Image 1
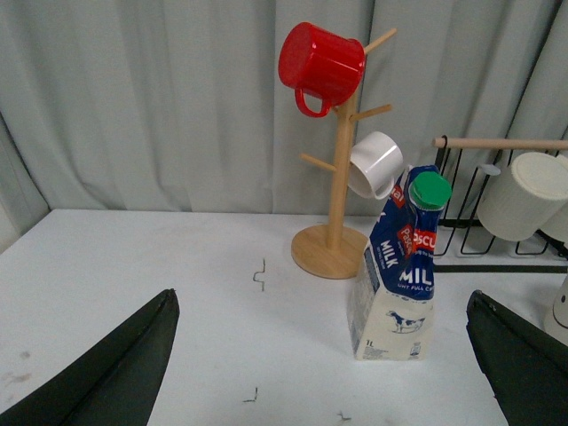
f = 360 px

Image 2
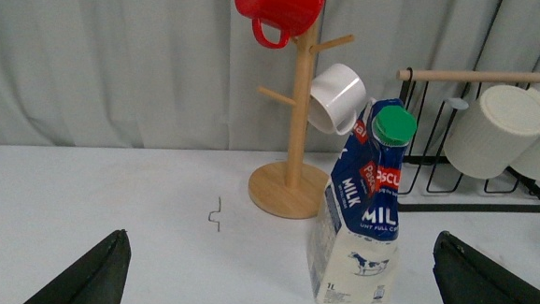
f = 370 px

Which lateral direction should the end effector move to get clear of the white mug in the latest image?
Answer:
left
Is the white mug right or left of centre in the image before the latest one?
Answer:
right
